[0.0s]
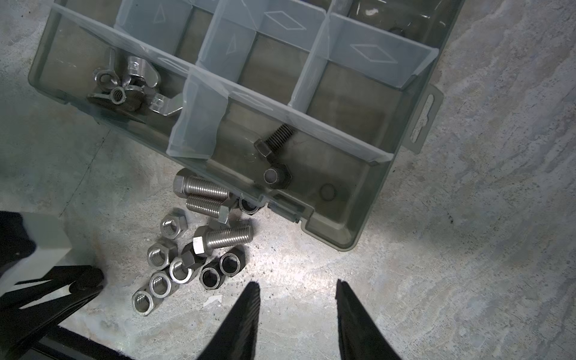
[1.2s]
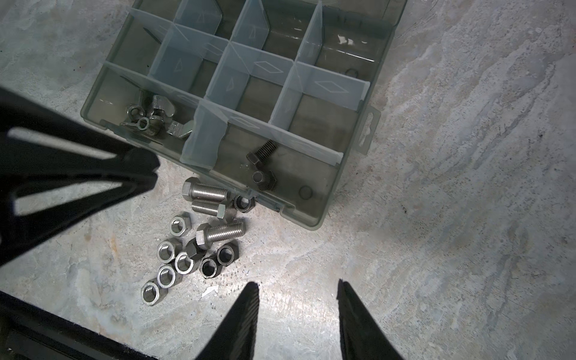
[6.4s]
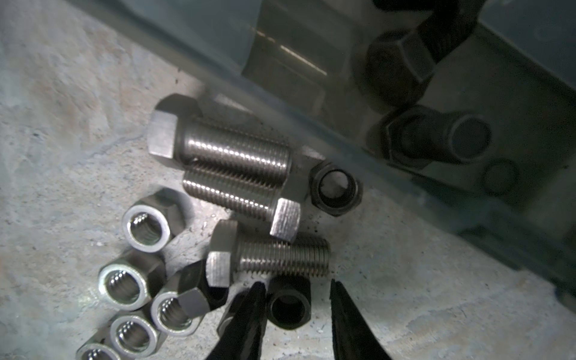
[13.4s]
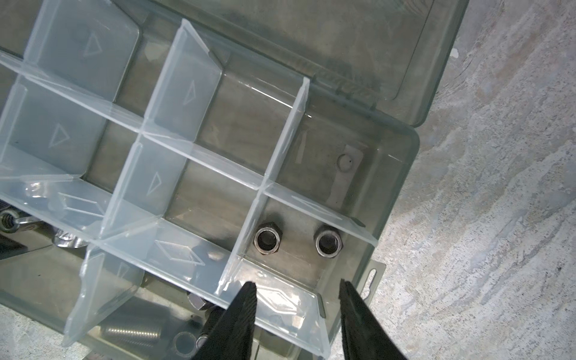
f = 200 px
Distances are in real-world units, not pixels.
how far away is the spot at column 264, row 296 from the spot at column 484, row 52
roughly 24.6cm
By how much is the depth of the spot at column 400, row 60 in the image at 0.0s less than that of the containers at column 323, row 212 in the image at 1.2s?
3.5cm
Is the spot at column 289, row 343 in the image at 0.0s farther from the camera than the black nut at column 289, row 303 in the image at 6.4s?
yes
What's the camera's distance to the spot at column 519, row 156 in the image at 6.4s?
roughly 8.6cm
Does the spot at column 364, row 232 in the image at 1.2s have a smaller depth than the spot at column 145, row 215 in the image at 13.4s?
no
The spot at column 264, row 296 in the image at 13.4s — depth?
roughly 13.4cm
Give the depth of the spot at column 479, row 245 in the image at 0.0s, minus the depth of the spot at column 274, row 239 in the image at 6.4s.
8.3cm
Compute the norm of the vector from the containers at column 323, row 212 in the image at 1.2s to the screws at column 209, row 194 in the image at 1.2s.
roughly 13.4cm
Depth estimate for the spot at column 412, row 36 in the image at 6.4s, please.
roughly 5.9cm
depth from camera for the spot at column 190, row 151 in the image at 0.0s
roughly 16.3cm
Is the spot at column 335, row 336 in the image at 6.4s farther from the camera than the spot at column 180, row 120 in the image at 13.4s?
no
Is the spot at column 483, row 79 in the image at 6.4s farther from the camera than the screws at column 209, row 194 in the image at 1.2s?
no
